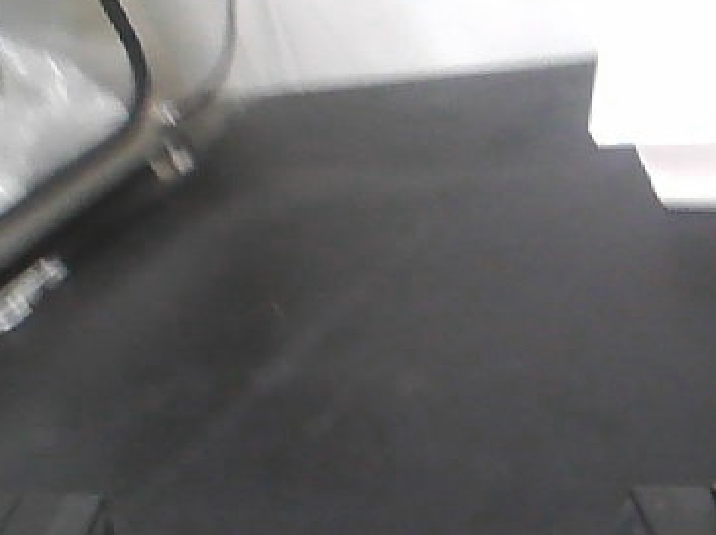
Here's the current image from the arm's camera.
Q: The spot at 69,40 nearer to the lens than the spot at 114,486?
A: nope
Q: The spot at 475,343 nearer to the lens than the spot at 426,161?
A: yep
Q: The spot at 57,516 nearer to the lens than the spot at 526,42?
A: yep
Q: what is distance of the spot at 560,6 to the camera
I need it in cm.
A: around 75.6 cm
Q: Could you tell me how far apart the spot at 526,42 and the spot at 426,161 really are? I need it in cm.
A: around 14.6 cm
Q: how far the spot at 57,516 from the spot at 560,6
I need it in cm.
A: around 71.5 cm
